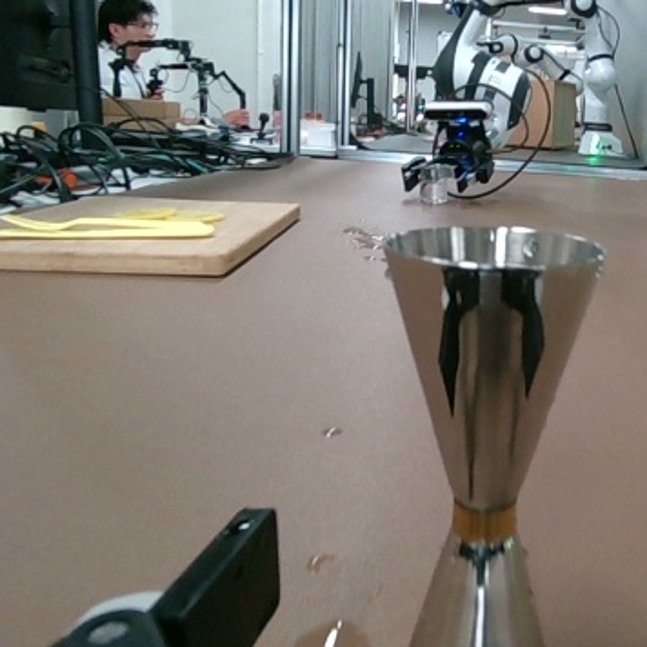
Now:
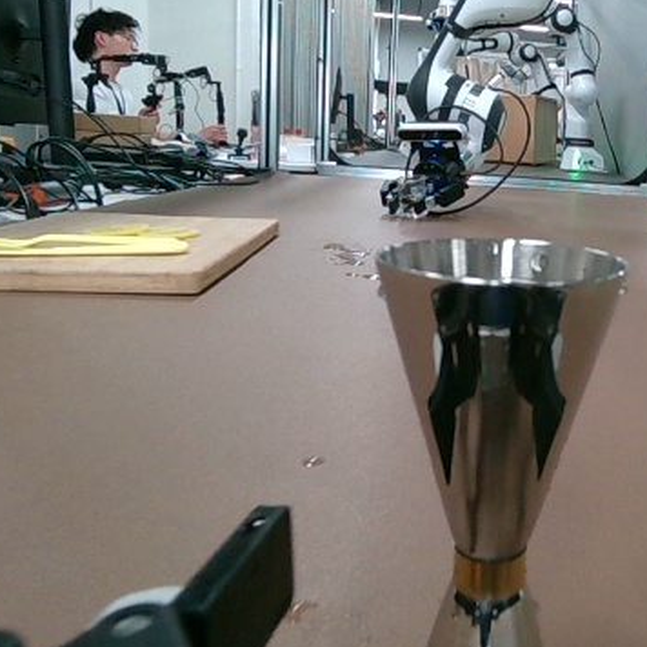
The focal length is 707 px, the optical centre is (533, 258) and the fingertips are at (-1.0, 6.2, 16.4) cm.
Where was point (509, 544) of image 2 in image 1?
[501, 495]
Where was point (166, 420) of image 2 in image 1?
[195, 393]
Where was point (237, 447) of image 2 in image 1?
[261, 419]
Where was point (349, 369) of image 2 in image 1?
[366, 348]
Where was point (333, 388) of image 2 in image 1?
[351, 365]
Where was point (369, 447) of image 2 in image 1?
[384, 420]
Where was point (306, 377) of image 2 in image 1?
[325, 354]
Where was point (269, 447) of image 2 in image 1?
[291, 419]
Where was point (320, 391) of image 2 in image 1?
[339, 368]
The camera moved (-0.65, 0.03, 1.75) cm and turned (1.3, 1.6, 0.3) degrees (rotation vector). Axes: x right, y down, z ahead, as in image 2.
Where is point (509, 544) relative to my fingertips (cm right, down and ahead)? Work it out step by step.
In image 1: (501, 495)
Lens distortion: small
Corrected for the turn = (501, 495) rotated by (-1.3, -1.6, -0.3) degrees = (482, 514)
Shift in y = 514 - 544 = -30 px
Pixels from centre = 514 - 258 = 256 px
Depth = (focal length * move down - pixels from centre * move ahead) / shift = (707 * 0.03 - 256 * 1.75) / (-30) = (21.21 - 448) / (-30) = -426.79 / (-30) = 14.2 cm
Right of the camera = (x - centre x) * depth / focal length = (509 - 533) * 14.2 / 707 = -0.5 cm
Down from the camera = (y - centre y) * depth / focal length = (544 - 258) * 14.2 / 707 = 5.7 cm
Offset = (right, down, depth) - fingertips = (-0.5, 5.7, 14.2) - (-1.0, 6.2, 16.4) = (0.5, -0.5, -2.2) cm
If I closed now, would that point be between the fingertips? yes
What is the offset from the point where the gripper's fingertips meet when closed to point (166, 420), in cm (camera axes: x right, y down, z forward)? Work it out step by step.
In image 1: (195, 393)
Lens distortion: small
Corrected for the turn = (195, 393) rotated by (-1.3, -1.6, -0.3) degrees = (170, 414)
Shift in y = 414 - 420 = -6 px, too small to triangulate
Estimated depth: about 31.8 cm
Right of the camera: about -16.7 cm
Down from the camera: about 7.4 cm
Offset = (right, down, depth) - fingertips = (-16.7, 7.4, 31.8) - (-1.0, 6.2, 16.4) = (-15.7, 1.2, 15.4) cm
If I closed now, would that point be between the fingertips? no
